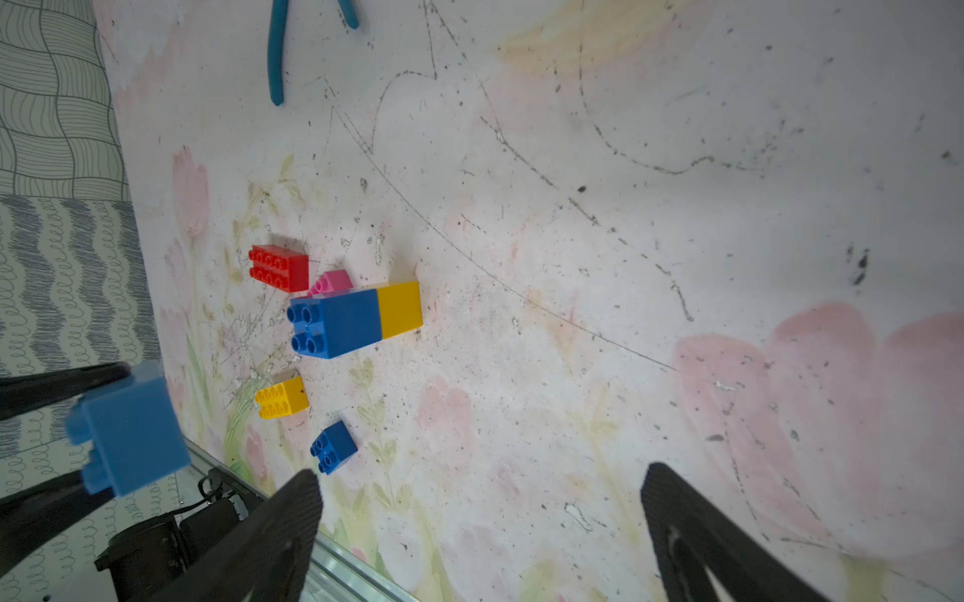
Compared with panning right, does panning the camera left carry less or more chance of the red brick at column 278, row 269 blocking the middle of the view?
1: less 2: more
2
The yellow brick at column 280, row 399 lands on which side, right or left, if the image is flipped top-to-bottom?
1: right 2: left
2
